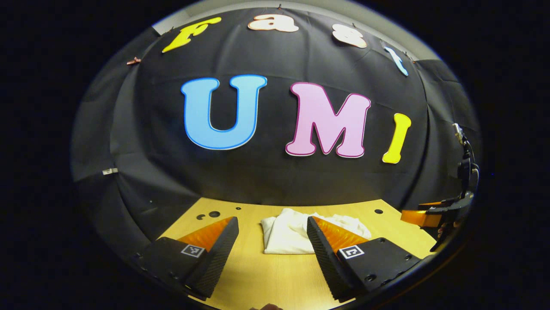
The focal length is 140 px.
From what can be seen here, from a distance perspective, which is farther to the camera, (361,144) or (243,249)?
(361,144)

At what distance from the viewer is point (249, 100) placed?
0.425 m

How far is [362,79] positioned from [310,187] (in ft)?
1.936

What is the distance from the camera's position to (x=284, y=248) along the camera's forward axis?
0.335m

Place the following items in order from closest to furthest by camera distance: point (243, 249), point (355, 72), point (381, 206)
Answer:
point (243, 249) < point (355, 72) < point (381, 206)

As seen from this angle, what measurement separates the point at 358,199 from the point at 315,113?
556 millimetres

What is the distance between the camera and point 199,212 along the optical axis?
517 mm

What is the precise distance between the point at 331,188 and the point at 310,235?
0.513 meters

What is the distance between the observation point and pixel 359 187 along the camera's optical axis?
577 millimetres

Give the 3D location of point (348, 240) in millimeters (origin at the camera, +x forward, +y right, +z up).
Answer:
(80, 59, -74)

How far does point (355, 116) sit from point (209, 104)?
549 millimetres

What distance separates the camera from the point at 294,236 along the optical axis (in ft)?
1.291

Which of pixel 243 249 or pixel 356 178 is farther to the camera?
pixel 356 178

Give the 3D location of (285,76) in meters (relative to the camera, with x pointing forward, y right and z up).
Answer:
(0.406, 0.037, 0.326)

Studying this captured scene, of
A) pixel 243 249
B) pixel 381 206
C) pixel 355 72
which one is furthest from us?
pixel 381 206

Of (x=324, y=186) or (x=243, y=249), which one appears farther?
(x=324, y=186)

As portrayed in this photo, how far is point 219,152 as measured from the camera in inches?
19.38

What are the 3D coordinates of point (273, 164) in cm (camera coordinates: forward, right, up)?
(52.0, -0.3, -2.8)

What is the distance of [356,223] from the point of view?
438 mm

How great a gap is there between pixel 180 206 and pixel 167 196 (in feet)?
0.303

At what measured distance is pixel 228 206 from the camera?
1.941 feet

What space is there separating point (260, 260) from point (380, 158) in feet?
2.212

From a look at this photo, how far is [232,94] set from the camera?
1.364 ft
